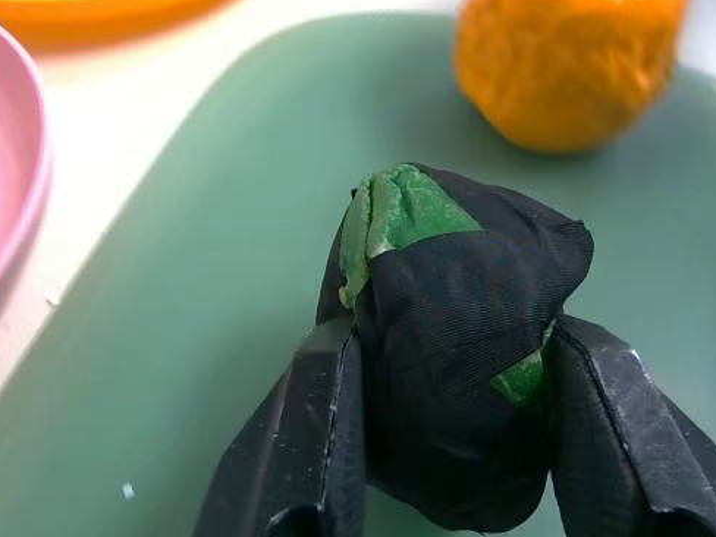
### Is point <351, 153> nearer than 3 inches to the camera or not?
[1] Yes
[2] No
2

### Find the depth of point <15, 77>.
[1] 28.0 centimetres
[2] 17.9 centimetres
2

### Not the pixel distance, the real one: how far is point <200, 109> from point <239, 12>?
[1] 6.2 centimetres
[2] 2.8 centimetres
1

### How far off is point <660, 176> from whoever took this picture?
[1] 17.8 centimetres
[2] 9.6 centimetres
1

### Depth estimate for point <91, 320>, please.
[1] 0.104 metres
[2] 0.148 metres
2

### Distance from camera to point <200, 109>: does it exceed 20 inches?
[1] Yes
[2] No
2

